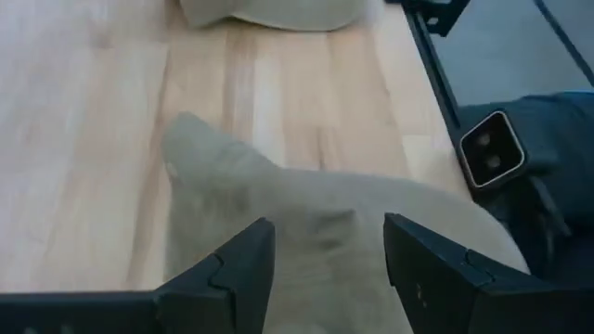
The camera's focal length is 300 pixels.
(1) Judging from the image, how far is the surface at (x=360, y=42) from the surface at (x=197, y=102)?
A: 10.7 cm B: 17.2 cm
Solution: B
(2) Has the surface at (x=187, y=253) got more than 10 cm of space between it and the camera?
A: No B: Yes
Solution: B
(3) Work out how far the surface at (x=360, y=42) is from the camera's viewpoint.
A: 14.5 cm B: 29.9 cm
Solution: B
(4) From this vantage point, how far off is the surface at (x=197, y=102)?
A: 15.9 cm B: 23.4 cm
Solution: B
